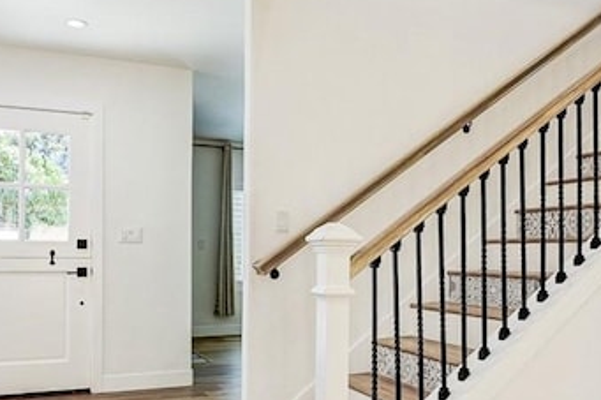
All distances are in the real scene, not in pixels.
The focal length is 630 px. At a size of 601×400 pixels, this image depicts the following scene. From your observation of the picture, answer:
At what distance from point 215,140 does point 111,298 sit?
361 centimetres

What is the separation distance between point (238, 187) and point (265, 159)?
4960 mm

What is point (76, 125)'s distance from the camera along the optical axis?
4679 mm

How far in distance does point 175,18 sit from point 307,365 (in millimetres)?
2170

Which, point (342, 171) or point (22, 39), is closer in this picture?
point (342, 171)

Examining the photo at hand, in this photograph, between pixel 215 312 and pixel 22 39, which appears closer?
pixel 22 39

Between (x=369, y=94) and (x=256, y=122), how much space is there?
0.68 meters

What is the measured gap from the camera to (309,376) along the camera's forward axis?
10.7ft

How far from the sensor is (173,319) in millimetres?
4815

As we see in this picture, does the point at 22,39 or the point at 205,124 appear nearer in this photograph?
the point at 22,39

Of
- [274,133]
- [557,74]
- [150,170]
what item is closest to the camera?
[274,133]

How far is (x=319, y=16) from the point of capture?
3416mm

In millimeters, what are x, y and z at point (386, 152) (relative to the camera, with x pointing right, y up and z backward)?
(482, 260, -3514)

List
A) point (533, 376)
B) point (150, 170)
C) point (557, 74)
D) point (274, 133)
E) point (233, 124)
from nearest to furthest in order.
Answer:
1. point (533, 376)
2. point (274, 133)
3. point (557, 74)
4. point (150, 170)
5. point (233, 124)

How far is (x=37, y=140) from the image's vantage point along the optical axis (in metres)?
4.59

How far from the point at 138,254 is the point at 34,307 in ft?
2.60

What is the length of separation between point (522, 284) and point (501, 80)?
1.50 metres

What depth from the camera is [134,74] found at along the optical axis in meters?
4.82

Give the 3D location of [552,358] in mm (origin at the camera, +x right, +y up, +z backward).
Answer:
(1028, -647, -2507)

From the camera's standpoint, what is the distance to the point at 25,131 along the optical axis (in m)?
4.55

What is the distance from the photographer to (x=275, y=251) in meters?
3.22

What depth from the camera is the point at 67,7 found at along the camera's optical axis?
3.73m

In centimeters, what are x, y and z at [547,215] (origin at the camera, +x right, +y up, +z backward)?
(137, -9, -346)
